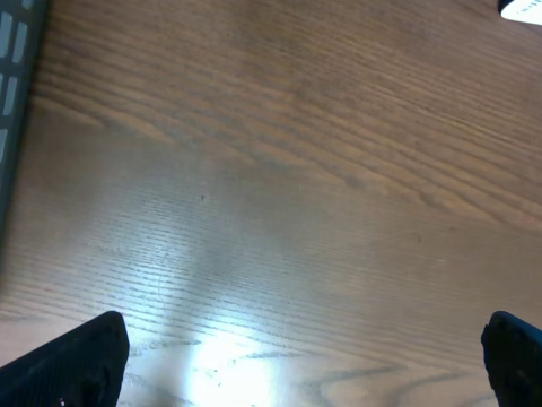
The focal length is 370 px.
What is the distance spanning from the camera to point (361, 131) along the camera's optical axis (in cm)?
34.5

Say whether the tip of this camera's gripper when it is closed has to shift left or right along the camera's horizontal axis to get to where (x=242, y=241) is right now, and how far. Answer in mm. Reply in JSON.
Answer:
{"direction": "left", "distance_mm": 34}

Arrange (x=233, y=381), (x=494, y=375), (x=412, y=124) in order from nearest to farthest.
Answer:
1. (x=494, y=375)
2. (x=412, y=124)
3. (x=233, y=381)

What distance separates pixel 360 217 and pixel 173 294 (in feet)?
0.637

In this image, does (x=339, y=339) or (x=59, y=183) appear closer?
(x=59, y=183)

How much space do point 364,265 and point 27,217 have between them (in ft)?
1.010

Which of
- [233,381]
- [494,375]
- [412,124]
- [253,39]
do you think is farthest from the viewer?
[233,381]

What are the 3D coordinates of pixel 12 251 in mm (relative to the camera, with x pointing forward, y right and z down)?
(330, -219, 41)

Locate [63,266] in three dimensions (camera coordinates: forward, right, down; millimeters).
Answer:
(337, -181, 55)

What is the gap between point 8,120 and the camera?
0.268m

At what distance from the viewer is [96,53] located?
1.016 feet

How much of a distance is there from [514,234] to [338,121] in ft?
0.782

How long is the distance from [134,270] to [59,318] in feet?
0.259

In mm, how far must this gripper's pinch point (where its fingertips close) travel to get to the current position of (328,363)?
324

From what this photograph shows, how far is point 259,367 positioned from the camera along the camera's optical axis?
0.376 metres

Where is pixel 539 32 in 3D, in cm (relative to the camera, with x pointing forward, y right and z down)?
(34.6, 27.1, -17.4)

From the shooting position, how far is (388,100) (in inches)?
13.45

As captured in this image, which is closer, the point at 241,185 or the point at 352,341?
the point at 241,185

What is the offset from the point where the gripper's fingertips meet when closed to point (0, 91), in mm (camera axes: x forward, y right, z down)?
(151, -178, -105)

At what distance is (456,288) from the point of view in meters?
0.386

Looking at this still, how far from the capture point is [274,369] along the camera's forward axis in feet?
1.241

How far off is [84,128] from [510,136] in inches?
16.10

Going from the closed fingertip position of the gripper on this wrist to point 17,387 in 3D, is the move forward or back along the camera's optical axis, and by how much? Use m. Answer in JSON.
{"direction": "back", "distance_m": 0.026}

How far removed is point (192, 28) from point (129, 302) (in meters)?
0.249

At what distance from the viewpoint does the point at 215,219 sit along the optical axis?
34.4 centimetres

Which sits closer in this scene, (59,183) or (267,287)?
(59,183)

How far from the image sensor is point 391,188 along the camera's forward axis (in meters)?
0.358
